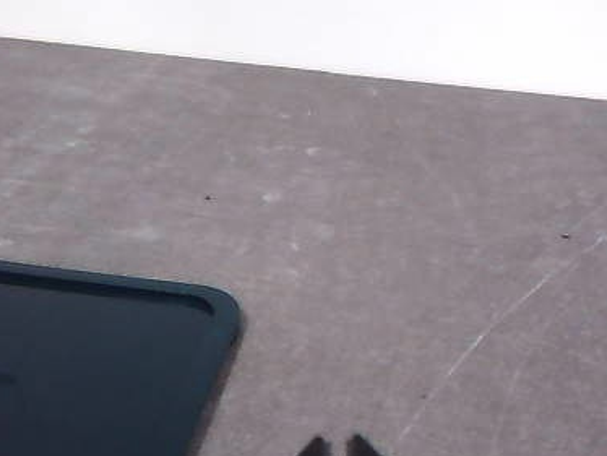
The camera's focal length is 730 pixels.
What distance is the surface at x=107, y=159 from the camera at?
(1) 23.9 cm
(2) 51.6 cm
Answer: 2
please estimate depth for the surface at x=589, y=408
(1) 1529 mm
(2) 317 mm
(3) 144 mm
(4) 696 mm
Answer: 2
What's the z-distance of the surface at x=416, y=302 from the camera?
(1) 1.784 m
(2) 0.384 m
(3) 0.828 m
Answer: 2
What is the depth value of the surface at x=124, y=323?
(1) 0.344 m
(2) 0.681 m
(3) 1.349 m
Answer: 1
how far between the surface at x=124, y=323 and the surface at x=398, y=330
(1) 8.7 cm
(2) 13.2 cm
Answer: 2
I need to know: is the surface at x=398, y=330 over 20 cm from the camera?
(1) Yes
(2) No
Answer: 1
